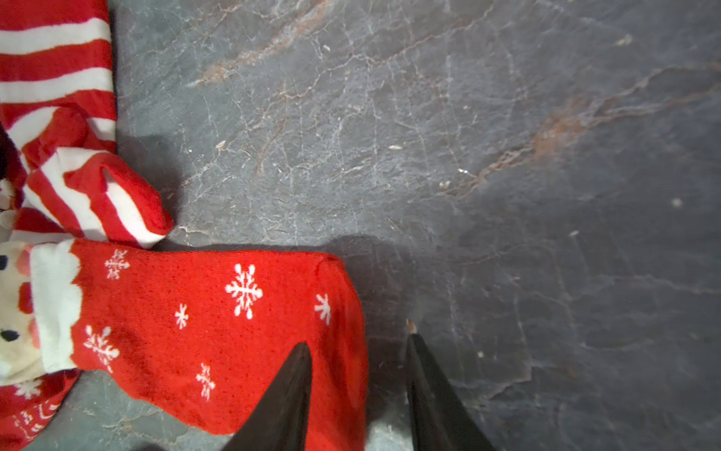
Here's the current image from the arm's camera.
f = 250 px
depth from camera for the spot at pixel (388, 286)
Tell me briefly.
Answer: 10.4 cm or so.
Need depth of the striped socks at pixel (58, 78) from the camera. Answer in a sentence.
Answer: I'd say 17.8 cm.
Let me check the distance from the Santa sock at pixel (195, 312) to the striped socks at pixel (58, 78). Tell me briefly.
Answer: Close to 19.2 cm.
Say the depth of the Santa sock at pixel (195, 312). Answer in a sentence.
Answer: It's 13.5 cm away.
Find the depth of the spot at pixel (626, 367). Answer in a sentence.
Answer: It's about 7.7 cm away.
Depth estimate for the spot at pixel (498, 38), please. Tell me briefly.
Answer: Around 9.3 cm.
Looking at this photo, what's the depth of the spot at pixel (616, 123)? Answer in a sentence.
Answer: Its depth is about 8.0 cm.
How far is the spot at pixel (575, 360) from me, looking through this camera? Answer in a sentence.
Answer: I'd estimate 8.2 cm.
